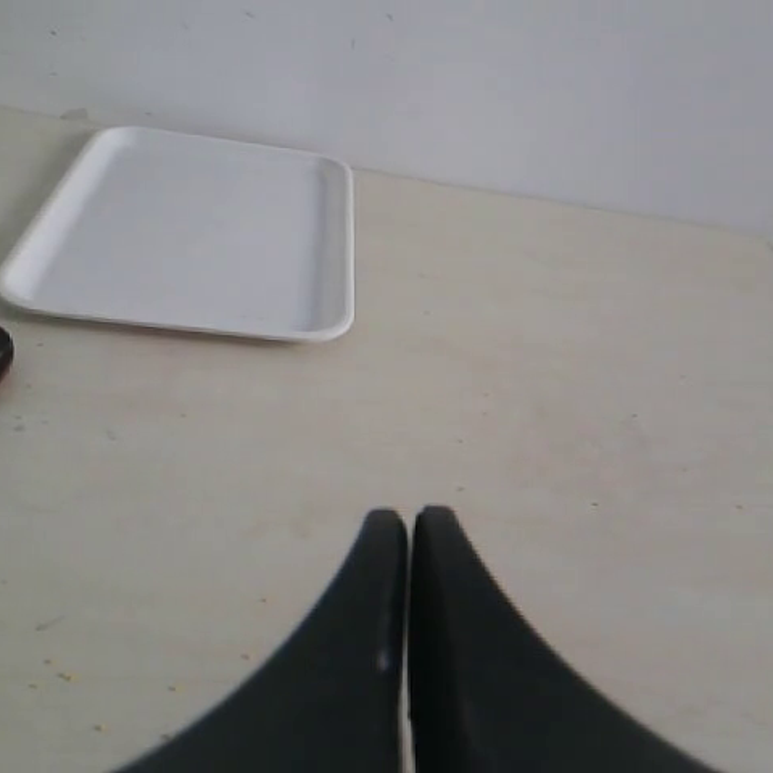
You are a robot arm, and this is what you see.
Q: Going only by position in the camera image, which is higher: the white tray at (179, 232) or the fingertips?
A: The white tray at (179, 232)
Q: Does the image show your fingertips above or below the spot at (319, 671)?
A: Above
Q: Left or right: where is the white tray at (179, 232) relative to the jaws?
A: Left
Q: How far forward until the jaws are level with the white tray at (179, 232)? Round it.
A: 42 cm
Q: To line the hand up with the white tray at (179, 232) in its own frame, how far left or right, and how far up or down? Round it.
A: 15 cm left, then 4 cm down
